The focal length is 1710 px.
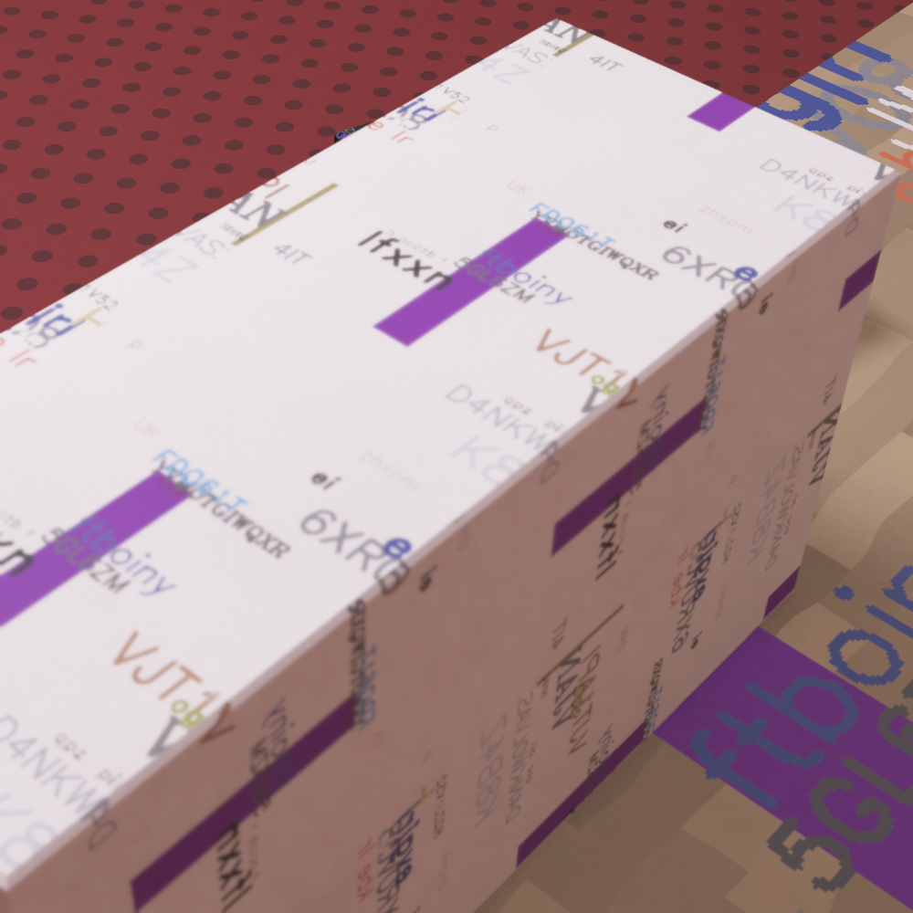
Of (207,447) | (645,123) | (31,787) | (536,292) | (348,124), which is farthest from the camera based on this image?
(348,124)

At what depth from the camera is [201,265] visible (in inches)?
8.97

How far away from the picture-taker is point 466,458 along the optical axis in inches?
7.97

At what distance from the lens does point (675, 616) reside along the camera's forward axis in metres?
0.27

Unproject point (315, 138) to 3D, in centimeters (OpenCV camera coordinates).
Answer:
(-3.5, -7.8, 42.0)

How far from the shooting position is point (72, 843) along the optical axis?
0.535ft

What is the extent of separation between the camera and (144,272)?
22.6 centimetres

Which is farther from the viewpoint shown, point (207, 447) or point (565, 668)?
point (565, 668)

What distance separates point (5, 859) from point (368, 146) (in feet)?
0.41

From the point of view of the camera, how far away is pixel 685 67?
0.45m

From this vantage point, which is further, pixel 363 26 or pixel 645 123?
pixel 363 26

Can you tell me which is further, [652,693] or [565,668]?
[652,693]

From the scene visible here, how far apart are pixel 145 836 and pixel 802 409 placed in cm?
13.6

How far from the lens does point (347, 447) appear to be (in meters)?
0.20

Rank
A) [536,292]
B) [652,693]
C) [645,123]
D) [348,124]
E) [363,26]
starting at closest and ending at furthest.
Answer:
[536,292]
[645,123]
[652,693]
[348,124]
[363,26]

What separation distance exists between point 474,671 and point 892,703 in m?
0.11

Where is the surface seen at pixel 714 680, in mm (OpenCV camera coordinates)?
(45, 39, 298)

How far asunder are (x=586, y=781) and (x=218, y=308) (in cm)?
10.2

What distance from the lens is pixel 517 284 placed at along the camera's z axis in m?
0.23

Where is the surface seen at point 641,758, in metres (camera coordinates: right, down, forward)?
(0.031, 0.050, 0.285)

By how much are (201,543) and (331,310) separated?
1.74 inches

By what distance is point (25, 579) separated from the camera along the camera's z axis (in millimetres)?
186

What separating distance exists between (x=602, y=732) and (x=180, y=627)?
10.4 centimetres
